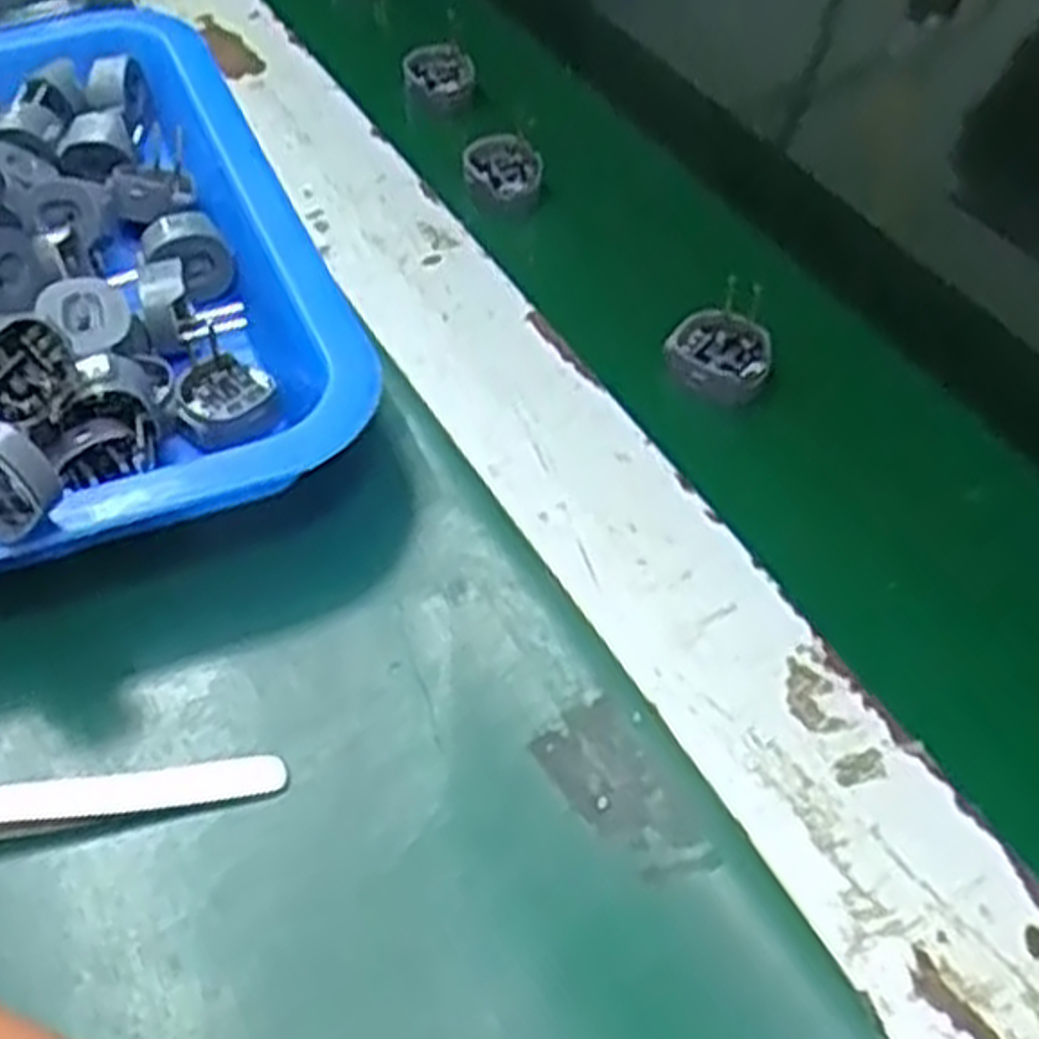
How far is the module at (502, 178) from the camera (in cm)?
46.0
